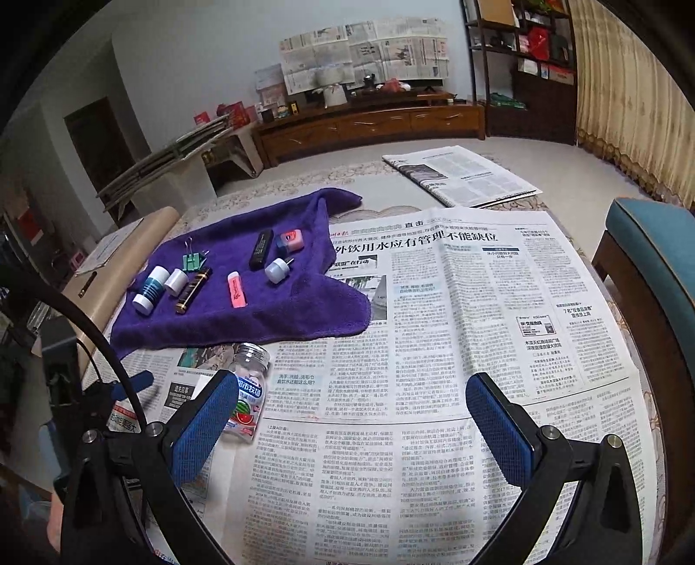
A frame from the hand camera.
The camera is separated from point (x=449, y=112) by 156 cm.
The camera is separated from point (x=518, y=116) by 151 cm.
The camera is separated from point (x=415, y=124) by 166 cm.
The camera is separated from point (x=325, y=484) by 16 cm.
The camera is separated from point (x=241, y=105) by 166 cm.
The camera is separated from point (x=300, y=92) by 160 cm.
